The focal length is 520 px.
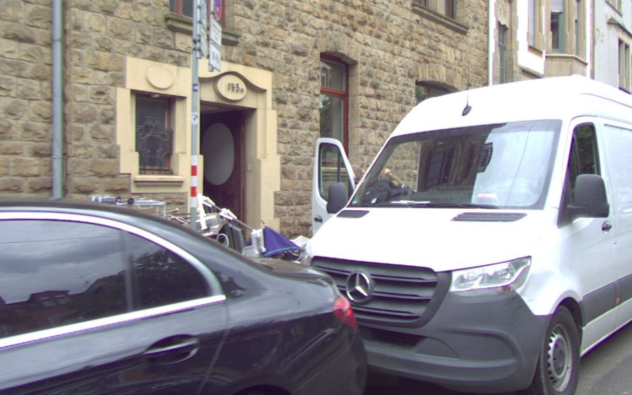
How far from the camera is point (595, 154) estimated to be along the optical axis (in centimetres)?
467

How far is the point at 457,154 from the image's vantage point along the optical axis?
5785 millimetres

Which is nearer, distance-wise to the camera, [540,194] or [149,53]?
[540,194]

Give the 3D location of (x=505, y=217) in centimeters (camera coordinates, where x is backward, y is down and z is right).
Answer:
(-374, 13, 129)

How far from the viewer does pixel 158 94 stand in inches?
262

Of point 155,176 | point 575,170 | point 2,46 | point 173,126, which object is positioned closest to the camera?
point 575,170

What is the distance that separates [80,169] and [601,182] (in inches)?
206

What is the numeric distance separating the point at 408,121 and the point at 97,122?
3.51 meters

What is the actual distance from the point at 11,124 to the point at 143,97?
1720 millimetres

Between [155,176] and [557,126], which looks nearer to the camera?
[557,126]

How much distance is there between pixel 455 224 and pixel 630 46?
26.9 meters

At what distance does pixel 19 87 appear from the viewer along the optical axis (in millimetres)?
5344

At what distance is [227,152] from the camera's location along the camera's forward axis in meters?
8.54

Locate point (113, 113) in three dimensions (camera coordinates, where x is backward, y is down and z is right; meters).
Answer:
(-5.97, -0.96, -2.43)

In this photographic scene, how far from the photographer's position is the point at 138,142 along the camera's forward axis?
6.41m

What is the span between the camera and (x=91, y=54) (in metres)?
5.74

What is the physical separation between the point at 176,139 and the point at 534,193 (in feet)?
14.9

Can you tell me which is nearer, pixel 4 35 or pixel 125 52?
pixel 4 35

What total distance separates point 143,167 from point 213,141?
236 cm

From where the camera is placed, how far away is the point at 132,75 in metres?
6.14

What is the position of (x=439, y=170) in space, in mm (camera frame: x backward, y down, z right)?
(-5986, -297, 1359)

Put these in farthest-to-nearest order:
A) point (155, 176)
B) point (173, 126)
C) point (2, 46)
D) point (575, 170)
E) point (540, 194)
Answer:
point (173, 126), point (155, 176), point (2, 46), point (575, 170), point (540, 194)

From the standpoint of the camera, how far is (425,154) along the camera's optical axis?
5929 millimetres
